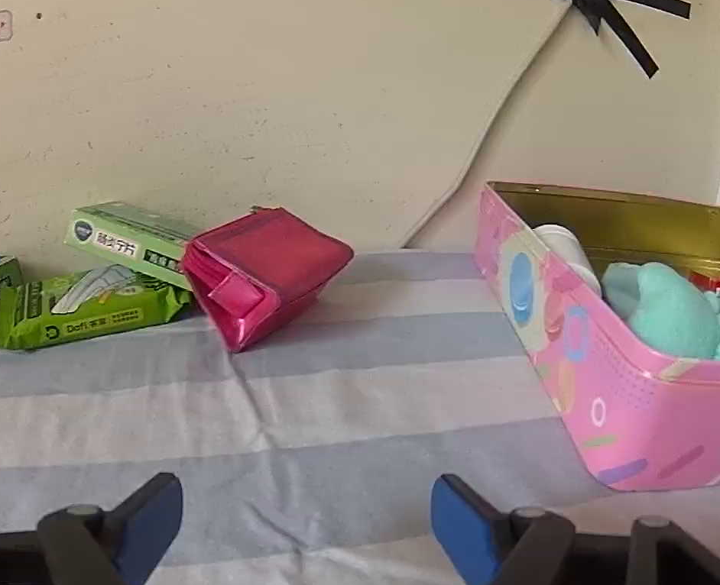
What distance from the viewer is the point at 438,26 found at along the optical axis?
0.433m

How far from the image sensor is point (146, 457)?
239 millimetres

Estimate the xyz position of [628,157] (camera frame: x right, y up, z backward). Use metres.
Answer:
(0.282, 0.145, -0.541)

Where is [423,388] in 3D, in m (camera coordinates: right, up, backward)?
(0.035, -0.051, -0.304)

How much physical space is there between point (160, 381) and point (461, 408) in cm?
16.2

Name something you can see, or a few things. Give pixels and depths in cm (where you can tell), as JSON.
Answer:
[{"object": "green wipes pack", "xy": [82, 311], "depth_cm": 32.7}, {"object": "white bottle", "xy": [564, 243]}, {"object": "magenta pouch", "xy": [270, 285], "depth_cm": 30.8}, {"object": "teal plush", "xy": [663, 319], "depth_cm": 25.8}, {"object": "striped sheet", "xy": [167, 441], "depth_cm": 25.2}, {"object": "pink biscuit tin", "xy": [656, 411], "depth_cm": 21.5}]

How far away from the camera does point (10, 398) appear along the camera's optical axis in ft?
0.888

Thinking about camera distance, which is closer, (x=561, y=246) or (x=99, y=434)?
(x=99, y=434)

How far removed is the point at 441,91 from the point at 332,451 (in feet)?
1.077

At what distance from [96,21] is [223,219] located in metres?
0.192

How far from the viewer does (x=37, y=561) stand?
79mm

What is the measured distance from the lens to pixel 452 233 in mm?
521

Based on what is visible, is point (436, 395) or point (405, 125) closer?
point (436, 395)

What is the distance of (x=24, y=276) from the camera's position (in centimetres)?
41.9

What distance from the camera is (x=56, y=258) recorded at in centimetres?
42.3

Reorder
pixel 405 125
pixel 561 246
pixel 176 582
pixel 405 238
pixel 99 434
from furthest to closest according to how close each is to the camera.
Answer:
pixel 405 238 > pixel 405 125 > pixel 561 246 > pixel 99 434 > pixel 176 582

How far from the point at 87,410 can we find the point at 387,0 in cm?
36.7
